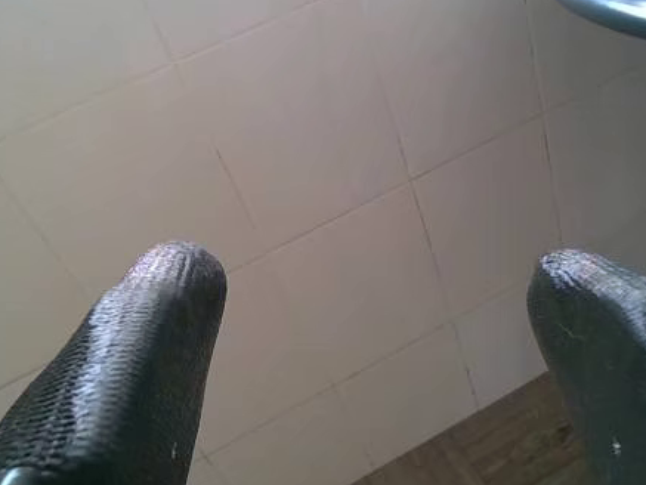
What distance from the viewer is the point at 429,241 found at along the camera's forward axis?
2.681 ft

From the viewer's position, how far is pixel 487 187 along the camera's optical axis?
80.4 cm

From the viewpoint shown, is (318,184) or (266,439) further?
(266,439)

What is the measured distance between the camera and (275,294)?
30.36 inches

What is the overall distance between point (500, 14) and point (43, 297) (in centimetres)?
59.8

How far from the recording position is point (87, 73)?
561 mm

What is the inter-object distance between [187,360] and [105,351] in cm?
1.7

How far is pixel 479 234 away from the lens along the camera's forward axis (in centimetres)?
83.9

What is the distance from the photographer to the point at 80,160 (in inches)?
23.58

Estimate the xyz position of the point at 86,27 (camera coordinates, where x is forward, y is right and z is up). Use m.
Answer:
(0.541, -0.213, 0.194)

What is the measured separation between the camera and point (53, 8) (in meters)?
0.525

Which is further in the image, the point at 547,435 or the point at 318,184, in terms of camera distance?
the point at 547,435

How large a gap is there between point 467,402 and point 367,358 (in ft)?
0.763

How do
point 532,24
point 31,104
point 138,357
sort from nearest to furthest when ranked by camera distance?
point 138,357, point 31,104, point 532,24

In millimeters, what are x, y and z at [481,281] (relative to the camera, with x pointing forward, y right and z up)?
(883, 231, -57)

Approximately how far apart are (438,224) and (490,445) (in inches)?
14.80

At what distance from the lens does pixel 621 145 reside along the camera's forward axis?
84.3 centimetres

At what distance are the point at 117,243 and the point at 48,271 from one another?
0.247 ft

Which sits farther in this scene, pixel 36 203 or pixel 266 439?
pixel 266 439

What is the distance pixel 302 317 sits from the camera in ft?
2.640

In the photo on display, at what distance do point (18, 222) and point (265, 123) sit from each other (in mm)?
265

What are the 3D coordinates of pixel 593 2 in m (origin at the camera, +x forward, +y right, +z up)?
(0.403, 0.187, 0.166)

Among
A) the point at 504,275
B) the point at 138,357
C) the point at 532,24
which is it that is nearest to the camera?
the point at 138,357
